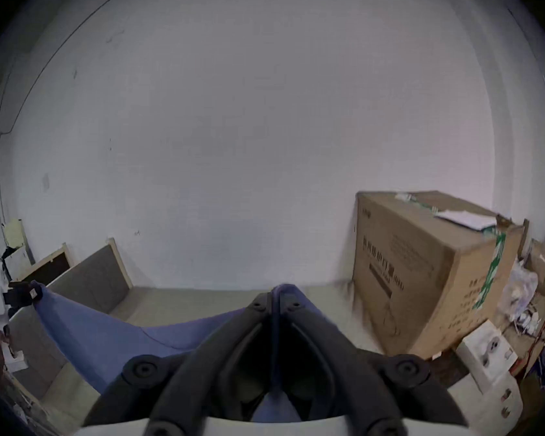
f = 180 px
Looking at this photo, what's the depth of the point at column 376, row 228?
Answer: Close to 67.1 centimeters.
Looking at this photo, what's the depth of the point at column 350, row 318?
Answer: Close to 70.4 centimeters.
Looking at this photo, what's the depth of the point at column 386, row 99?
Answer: Close to 67.0 centimeters.
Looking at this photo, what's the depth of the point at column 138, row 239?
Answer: Close to 95.8 centimeters.
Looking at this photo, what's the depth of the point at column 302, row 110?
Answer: Close to 72.6 centimeters.
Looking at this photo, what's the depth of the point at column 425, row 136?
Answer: Close to 70.7 centimeters.
